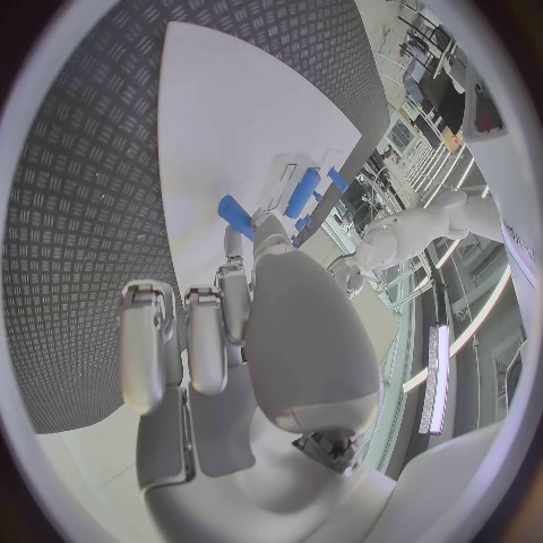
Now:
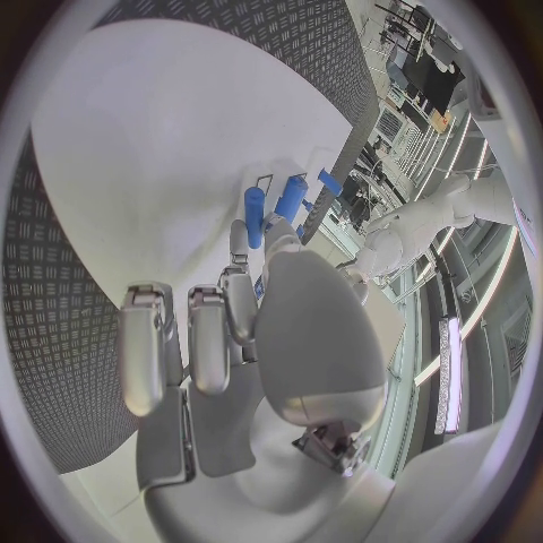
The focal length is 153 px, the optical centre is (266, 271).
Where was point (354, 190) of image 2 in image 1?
[360, 194]
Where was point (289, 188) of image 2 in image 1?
[306, 176]
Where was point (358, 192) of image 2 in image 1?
[363, 197]
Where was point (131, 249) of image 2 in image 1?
[194, 193]
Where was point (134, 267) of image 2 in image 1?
[190, 209]
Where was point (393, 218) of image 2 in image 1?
[391, 221]
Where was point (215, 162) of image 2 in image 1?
[261, 146]
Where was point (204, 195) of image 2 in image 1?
[249, 168]
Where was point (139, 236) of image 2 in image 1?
[202, 185]
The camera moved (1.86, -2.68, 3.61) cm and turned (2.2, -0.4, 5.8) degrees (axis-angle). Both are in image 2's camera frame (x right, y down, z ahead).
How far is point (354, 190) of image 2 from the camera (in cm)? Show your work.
Match in image 1: (360, 194)
Lens distortion: too large to triangulate
Depth by eye ≈ 138.2 cm
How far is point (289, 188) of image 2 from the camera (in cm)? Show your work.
Match in image 1: (306, 176)
Lens distortion: too large to triangulate
Depth by eye ≈ 13.0 cm
